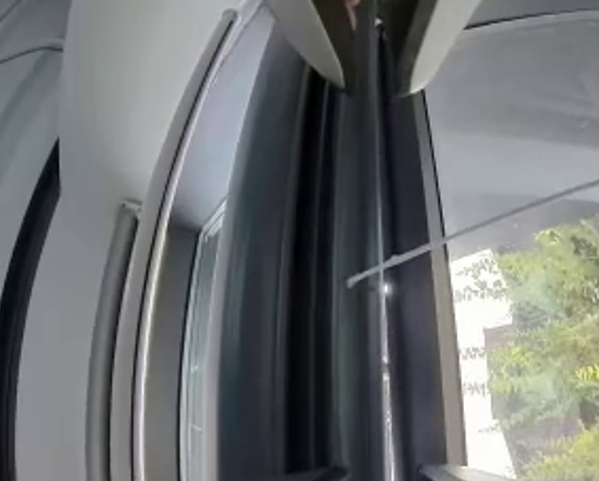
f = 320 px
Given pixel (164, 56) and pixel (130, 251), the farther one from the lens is pixel (130, 251).
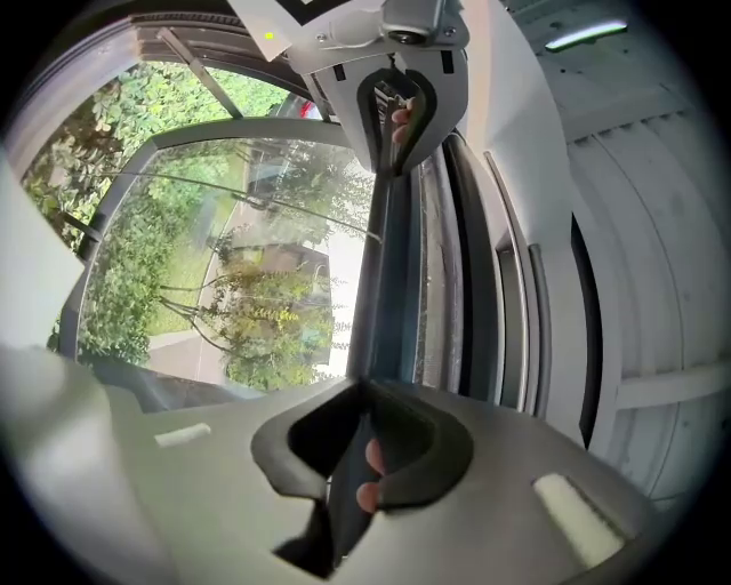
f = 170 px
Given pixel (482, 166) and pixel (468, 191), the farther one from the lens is pixel (482, 166).
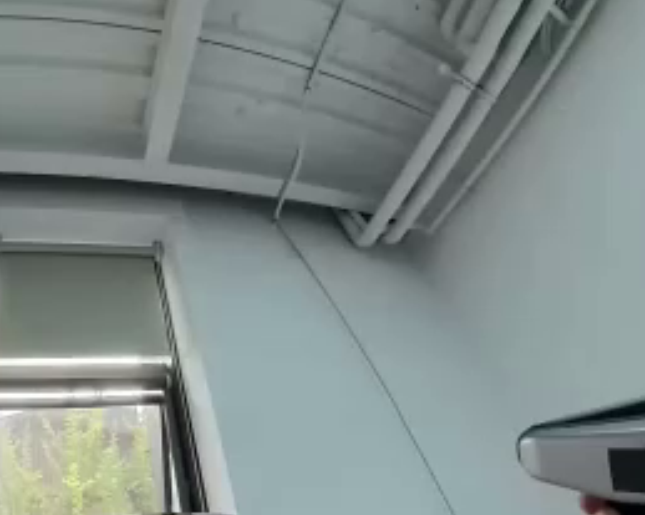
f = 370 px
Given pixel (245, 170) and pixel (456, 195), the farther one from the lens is pixel (456, 195).
